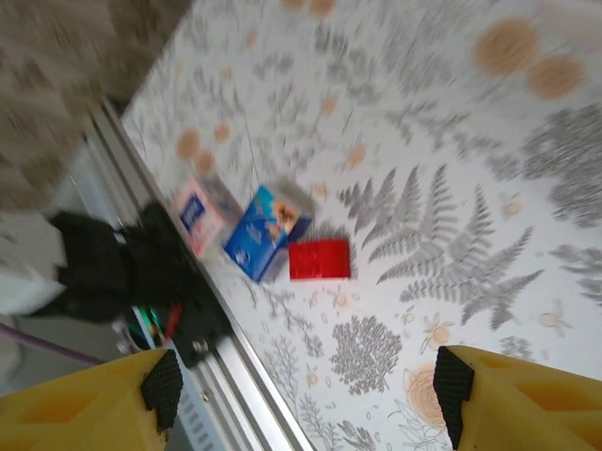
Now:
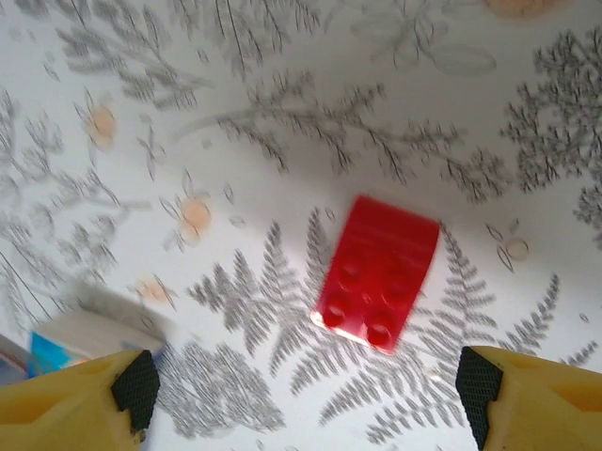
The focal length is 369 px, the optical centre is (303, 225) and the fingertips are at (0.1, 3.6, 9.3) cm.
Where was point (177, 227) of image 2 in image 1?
[345, 159]
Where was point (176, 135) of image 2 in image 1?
[362, 118]
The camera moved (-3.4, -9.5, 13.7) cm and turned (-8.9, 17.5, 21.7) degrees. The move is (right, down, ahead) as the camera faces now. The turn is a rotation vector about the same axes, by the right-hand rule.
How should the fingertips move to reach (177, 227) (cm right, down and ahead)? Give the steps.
In image 1: (345, 159)
Lens distortion: small
Without the rotation = (345, 159) rotated by (8.9, -17.5, -21.7) degrees = (192, 107)
Disparity in y = 107 - 227 = -120 px
Pixels from centre = 107 - 225 = -118 px
Depth = (focal length * move down - pixels from centre * move ahead) / disparity = (369 * (-9.5) - (-118) * 13.7) / (-120) = (-3505.5 - (-1616.6)) / (-120) = -1888.9 / (-120) = 15.7 cm
Right of the camera = (x - centre x) * depth / focal length = (177 - 303) * 15.7 / 369 = -5.4 cm
Down from the camera = (y - centre y) * depth / focal length = (227 - 225) * 15.7 / 369 = 0.1 cm
Offset = (right, down, depth) - fingertips = (-5.4, 0.1, 15.7) - (0.1, 3.6, 9.3) = (-5.5, -3.5, 6.4) cm
Between the fingers? no
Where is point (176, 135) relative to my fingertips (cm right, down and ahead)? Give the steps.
In image 1: (362, 118)
Lens distortion: small
Without the rotation = (362, 118) rotated by (8.9, -17.5, -21.7) degrees = (192, 58)
Disparity in y = 58 - 135 = -77 px
Pixels from centre = 58 - 225 = -167 px
Depth = (focal length * move down - pixels from centre * move ahead) / disparity = (369 * (-9.5) - (-167) * 13.7) / (-77) = (-3505.5 - (-2287.9)) / (-77) = -1217.6 / (-77) = 15.8 cm
Right of the camera = (x - centre x) * depth / focal length = (176 - 303) * 15.8 / 369 = -5.4 cm
Down from the camera = (y - centre y) * depth / focal length = (135 - 225) * 15.8 / 369 = -3.9 cm
Offset = (right, down, depth) - fingertips = (-5.4, -3.9, 15.8) - (0.1, 3.6, 9.3) = (-5.5, -7.5, 6.5) cm
Between the fingers? no
